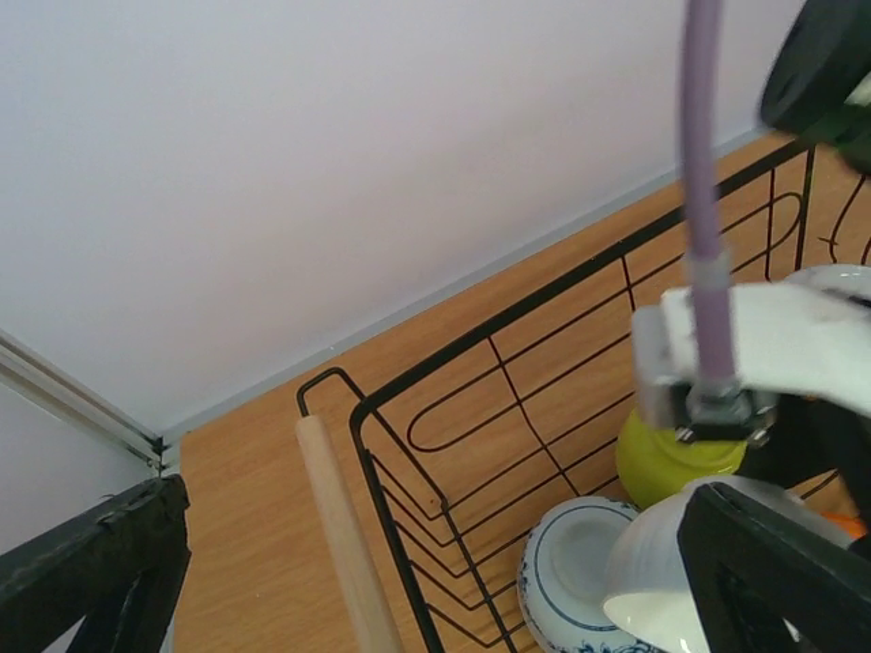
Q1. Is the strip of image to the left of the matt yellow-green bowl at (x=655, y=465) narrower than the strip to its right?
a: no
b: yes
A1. a

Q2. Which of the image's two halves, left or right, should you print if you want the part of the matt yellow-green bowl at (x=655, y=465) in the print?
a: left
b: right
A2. b

